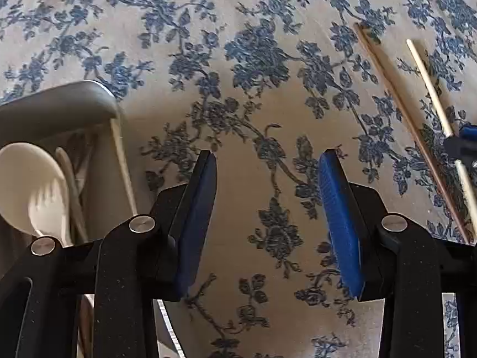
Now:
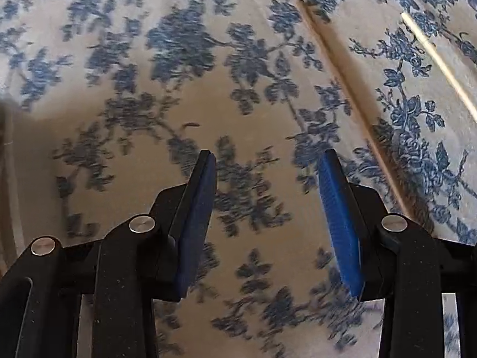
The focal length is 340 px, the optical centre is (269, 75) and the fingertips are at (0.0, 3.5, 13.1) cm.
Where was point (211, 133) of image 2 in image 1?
[291, 133]
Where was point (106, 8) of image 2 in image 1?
[181, 20]
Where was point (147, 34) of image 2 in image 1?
[225, 46]
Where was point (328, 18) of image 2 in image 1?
[379, 40]
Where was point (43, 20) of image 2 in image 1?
[115, 27]
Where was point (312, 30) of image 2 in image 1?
[367, 49]
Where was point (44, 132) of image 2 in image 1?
[130, 131]
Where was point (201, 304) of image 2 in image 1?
[286, 279]
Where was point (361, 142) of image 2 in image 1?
[411, 142]
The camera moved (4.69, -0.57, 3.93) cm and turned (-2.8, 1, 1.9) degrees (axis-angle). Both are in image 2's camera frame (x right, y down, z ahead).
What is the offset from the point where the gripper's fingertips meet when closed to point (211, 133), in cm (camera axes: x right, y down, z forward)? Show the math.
Same point in image 1: (291, 133)
Lens distortion: small
With the camera's turn undone = (291, 133) rotated by (2.8, -1, -1.9) degrees = (287, 115)
Shift in x = 287 - 211 = 76 px
Pixels from centre = 287 - 269 = 18 px
Depth = (focal length · move right - pixels from centre · move ahead) / shift = (340 · 4.69 - 18 · 3.93) / 76 = (1594.6 - 70.74) / 76 = 1523.86 / 76 = 20.1 cm
Right of the camera = (x - centre x) · depth / focal length = (211 - 269) · 20.1 / 340 = -3.4 cm
Down from the camera = (y - centre y) · depth / focal length = (133 - 75) · 20.1 / 340 = 3.4 cm
Offset = (right, down, depth) - fingertips = (-3.4, 3.4, 20.1) - (0.0, 3.5, 13.1) = (-3.4, -0.1, 7.0) cm
Would closing now pinch that exact spot? no
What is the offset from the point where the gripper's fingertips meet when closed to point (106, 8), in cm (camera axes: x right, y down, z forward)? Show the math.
Same point in image 1: (181, 20)
Lens distortion: too large to triangulate
Estimated depth ≈ 24.8 cm
Right of the camera ≈ -13.1 cm
Down from the camera ≈ -5.4 cm
Offset = (right, down, depth) - fingertips = (-13.1, -5.4, 24.8) - (0.0, 3.5, 13.1) = (-13.1, -8.9, 11.7) cm
Would closing now pinch that exact spot? no
